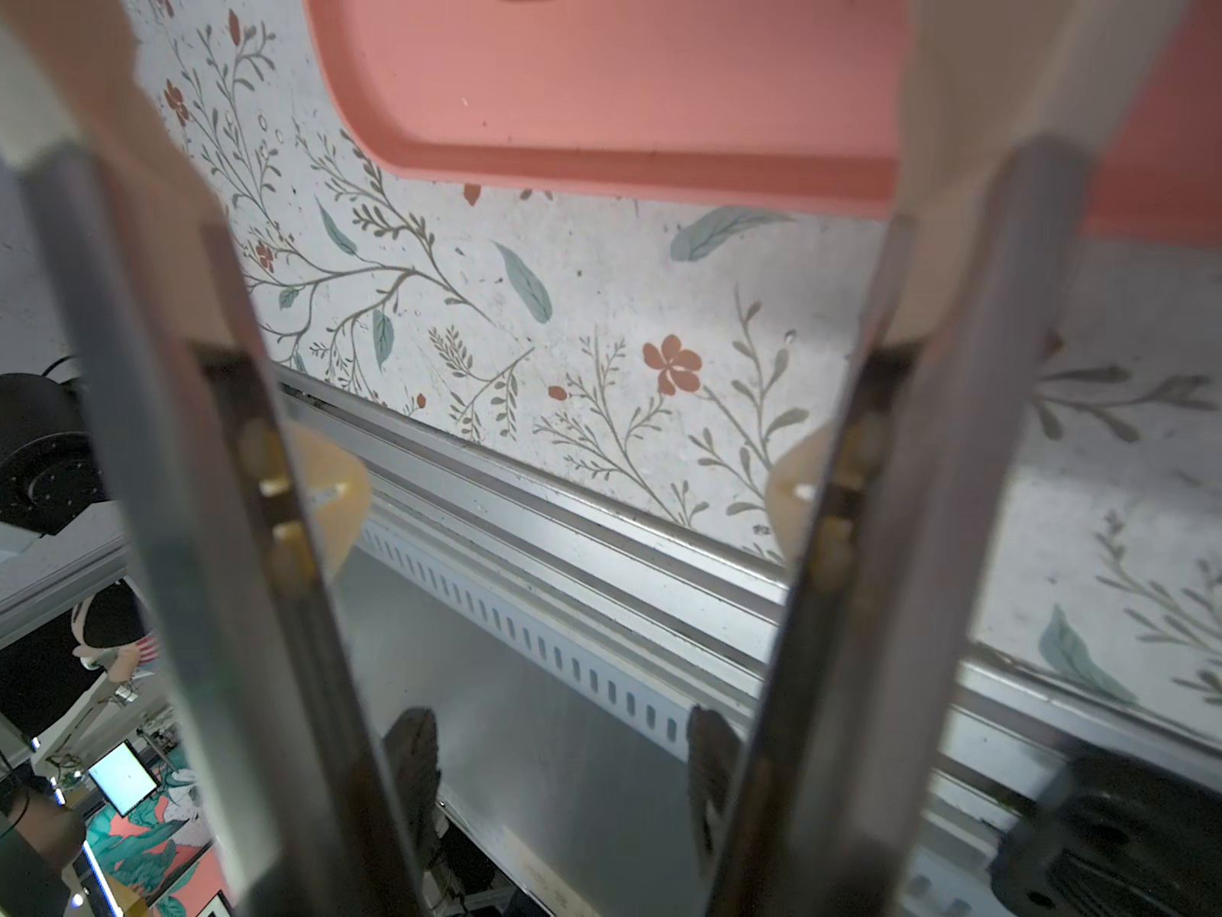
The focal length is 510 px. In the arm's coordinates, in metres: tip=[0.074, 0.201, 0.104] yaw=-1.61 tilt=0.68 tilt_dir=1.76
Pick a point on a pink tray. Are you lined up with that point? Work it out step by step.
Pink tray: pixel (672, 100)
Spot straight below the gripper: (750, 474)
Error right in the picture ≈ -0.036 m
Error up in the picture ≈ 0.089 m
Picture right, in the arm's axes = (cos(yaw), sin(yaw)) = (cos(-1.61), sin(-1.61)) = (-0.039, -0.999)
Picture up, in the arm's axes = (-sin(yaw), cos(yaw)) = (0.999, -0.039)
Move = error right × picture right + error up × picture up = -0.036 × (-0.039, -0.999) + 0.089 × (0.999, -0.039) = (0.090, 0.032) m
Goal = tip + move = (0.074, 0.201) + (0.090, 0.032) = (0.164, 0.233) m
Distance to move = √(0.090² + 0.032²) = 0.096 m
Lined up (within 0.02 m)? 0.096 ≥ 0.02, so no
